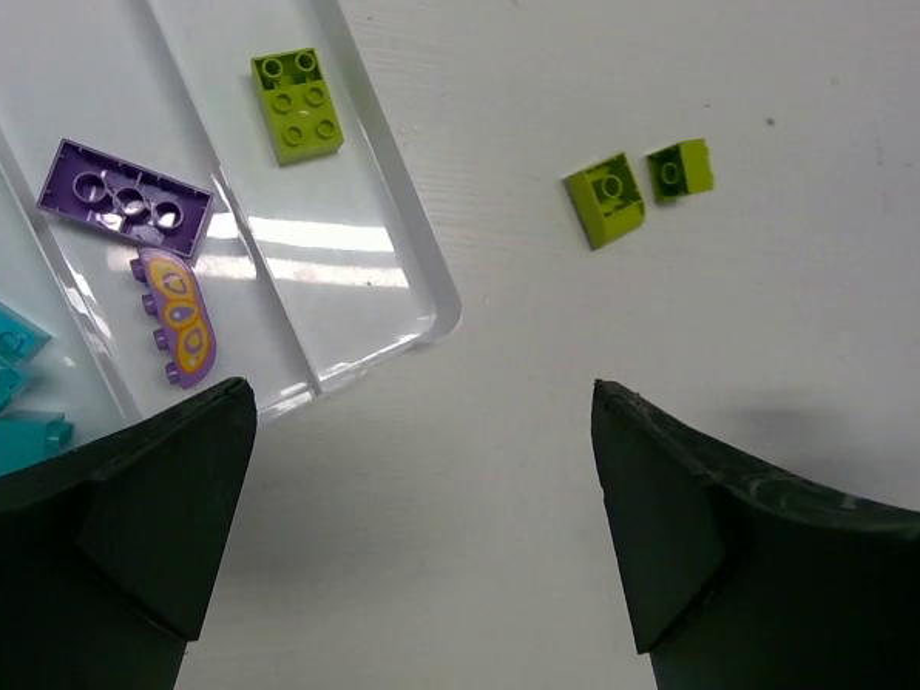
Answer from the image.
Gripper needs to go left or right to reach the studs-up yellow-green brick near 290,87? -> Left.
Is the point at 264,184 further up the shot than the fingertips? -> Yes.
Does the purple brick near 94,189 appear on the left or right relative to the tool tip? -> Left.
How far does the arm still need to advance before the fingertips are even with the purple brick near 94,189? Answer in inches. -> About 5.1 in.
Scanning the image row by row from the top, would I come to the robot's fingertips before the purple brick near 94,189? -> No.
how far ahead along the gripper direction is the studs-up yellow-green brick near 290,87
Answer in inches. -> About 7.4 in.
